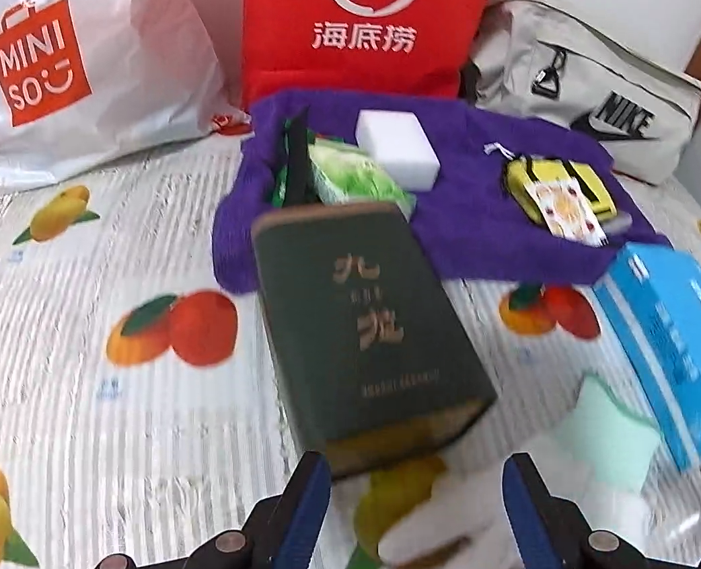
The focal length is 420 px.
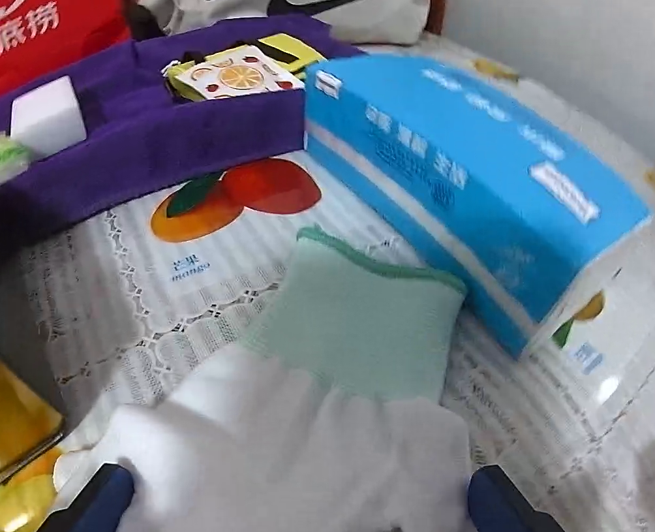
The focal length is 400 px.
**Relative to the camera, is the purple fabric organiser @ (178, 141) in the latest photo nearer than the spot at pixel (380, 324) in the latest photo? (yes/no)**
no

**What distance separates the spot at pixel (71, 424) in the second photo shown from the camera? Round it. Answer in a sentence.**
It's 11 cm away.

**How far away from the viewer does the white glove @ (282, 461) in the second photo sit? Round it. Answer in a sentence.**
The depth is 10 cm.

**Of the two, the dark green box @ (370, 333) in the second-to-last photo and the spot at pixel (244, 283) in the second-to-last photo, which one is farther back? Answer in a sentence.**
It would be the spot at pixel (244, 283) in the second-to-last photo.

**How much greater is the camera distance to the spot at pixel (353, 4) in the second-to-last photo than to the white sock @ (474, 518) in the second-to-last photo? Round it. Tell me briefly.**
Roughly 17 cm farther from the camera.

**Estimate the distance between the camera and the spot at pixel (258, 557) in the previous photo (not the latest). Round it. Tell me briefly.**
7 cm or so.

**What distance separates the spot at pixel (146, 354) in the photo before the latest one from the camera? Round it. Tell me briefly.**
21 cm from the camera.

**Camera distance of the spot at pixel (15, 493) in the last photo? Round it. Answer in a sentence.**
I'd say 9 cm.

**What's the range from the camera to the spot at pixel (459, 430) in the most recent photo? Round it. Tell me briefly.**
Depth: 11 cm.

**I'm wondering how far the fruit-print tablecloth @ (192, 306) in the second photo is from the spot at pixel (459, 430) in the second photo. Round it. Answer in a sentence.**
My estimate is 10 cm.

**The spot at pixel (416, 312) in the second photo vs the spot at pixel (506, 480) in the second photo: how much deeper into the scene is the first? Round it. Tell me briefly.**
Around 6 cm deeper.

